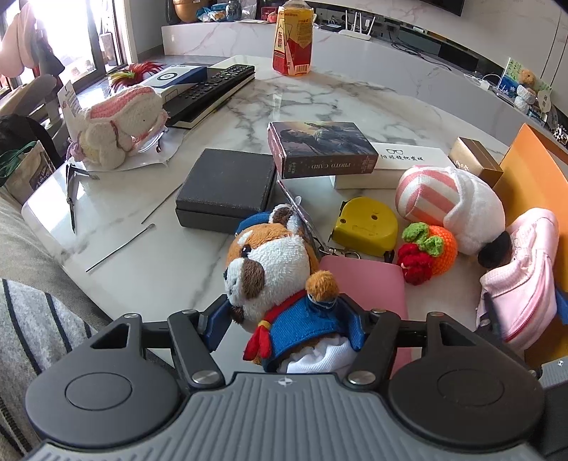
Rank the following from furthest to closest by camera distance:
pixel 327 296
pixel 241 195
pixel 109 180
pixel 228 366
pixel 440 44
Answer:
pixel 440 44 > pixel 109 180 > pixel 241 195 > pixel 228 366 > pixel 327 296

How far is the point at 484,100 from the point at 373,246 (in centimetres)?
160.1

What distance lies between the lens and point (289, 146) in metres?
0.208

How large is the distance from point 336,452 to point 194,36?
8.533 feet

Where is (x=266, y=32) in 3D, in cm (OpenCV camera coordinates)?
(-13.7, -145.0, 147.8)

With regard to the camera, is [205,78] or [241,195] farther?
[205,78]

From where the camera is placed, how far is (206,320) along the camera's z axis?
0.100 m

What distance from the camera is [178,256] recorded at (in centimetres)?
20.9

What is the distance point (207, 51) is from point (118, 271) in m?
2.351

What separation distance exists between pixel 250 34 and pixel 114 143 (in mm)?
1895

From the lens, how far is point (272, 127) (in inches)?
9.04

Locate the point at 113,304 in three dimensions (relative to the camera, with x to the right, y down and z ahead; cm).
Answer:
(-14.0, 5.7, 17.7)

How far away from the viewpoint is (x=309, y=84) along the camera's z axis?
1.414 ft

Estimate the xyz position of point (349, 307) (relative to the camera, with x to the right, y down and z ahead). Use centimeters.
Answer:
(2.8, 3.2, 11.0)

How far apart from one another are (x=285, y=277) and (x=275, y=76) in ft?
1.522

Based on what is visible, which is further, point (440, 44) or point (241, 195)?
point (440, 44)

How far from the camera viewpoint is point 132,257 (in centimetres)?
20.3

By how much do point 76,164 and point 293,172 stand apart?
303mm

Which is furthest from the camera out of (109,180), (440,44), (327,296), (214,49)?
(214,49)

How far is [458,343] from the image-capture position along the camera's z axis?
7.3cm

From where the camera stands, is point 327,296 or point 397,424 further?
point 327,296

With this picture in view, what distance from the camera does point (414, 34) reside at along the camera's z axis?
1.207m

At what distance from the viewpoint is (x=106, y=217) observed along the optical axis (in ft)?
0.738
